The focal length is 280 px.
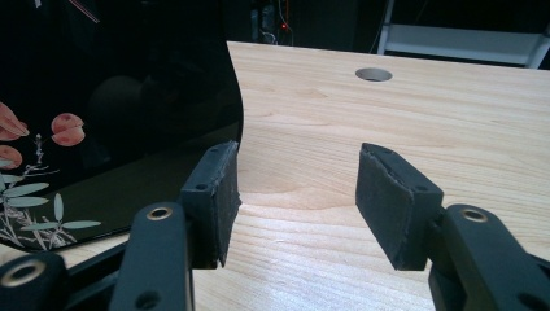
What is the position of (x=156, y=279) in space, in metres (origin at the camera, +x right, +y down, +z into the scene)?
(-0.021, 0.022, 0.050)

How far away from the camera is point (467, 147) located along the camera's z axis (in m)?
0.251

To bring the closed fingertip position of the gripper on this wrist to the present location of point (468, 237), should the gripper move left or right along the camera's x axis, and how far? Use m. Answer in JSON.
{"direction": "right", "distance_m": 0.032}

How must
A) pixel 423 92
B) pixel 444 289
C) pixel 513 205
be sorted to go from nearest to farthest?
pixel 444 289 → pixel 513 205 → pixel 423 92

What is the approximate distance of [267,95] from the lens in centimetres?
34.8

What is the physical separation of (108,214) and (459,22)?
5.948 feet

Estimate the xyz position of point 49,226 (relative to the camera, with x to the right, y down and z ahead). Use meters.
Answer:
(-0.139, 0.044, 0.173)

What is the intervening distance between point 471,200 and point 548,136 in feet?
0.442

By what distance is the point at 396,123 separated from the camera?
287mm

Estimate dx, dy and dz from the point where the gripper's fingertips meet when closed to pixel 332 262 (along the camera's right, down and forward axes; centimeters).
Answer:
(2.6, 5.7, 5.5)

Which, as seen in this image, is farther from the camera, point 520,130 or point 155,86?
point 520,130

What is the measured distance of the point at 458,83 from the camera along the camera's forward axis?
1.170 ft

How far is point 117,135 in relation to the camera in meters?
0.165

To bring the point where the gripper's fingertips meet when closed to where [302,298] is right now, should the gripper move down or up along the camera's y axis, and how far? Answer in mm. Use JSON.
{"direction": "down", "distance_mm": 71}

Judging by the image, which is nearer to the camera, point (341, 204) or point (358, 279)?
point (358, 279)

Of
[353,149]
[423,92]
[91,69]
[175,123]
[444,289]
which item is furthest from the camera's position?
[423,92]

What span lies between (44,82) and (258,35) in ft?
5.548

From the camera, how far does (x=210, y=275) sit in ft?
0.538

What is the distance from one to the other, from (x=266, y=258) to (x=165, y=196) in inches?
3.16

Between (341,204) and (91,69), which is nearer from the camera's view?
(91,69)

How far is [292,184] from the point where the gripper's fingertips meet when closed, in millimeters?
111

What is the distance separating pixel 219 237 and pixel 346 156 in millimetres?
190

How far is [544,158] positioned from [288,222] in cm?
22.4

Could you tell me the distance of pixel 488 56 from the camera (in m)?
1.456

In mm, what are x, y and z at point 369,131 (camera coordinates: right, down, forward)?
(93, -24, 278)

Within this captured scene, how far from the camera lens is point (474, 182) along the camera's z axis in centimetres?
21.6

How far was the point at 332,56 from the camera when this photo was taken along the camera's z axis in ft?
1.482
